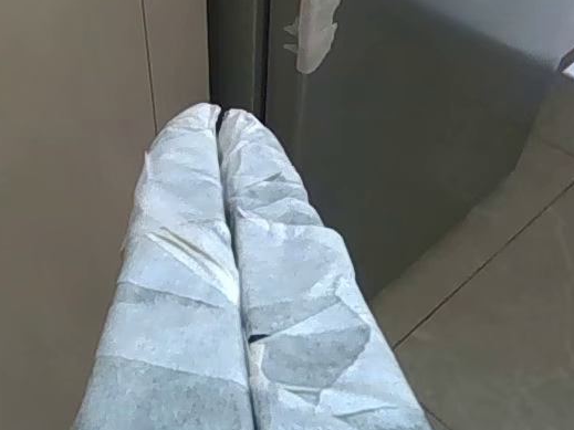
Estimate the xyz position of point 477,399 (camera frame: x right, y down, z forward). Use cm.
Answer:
(28.5, 28.2, 119.6)

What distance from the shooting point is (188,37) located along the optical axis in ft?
2.19

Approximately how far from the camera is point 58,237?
0.69 metres

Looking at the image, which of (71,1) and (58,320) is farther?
(58,320)

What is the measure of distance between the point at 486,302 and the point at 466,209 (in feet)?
0.58

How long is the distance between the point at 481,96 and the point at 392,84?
0.984 feet

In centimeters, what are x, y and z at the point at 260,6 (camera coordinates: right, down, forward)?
(-2.5, -19.3, 66.0)

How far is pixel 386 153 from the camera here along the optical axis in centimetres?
94.5

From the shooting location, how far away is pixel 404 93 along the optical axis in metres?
0.88

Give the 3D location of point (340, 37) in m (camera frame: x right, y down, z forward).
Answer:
(0.048, -0.168, 0.686)

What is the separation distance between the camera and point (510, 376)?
1.23m

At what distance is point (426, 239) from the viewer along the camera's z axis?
4.252 feet

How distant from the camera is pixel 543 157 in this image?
1.49 m

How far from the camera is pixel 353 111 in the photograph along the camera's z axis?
2.634 ft

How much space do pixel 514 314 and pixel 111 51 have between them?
3.013ft

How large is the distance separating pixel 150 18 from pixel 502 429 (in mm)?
866

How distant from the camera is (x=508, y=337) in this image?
1.26m

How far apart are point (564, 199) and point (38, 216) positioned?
1082mm

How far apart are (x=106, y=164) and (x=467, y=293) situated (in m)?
0.80

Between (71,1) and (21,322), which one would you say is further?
(21,322)
